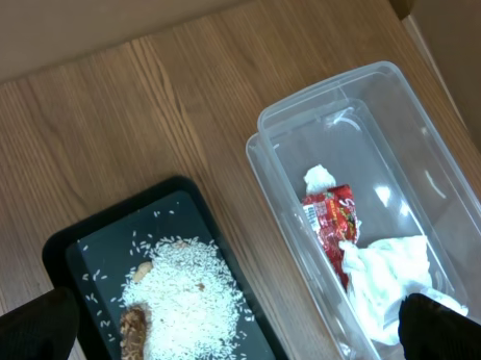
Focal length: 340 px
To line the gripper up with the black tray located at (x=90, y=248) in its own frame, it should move 18.1cm to the left and 17.0cm down.
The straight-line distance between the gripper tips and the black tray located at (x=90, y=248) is 35.9cm.
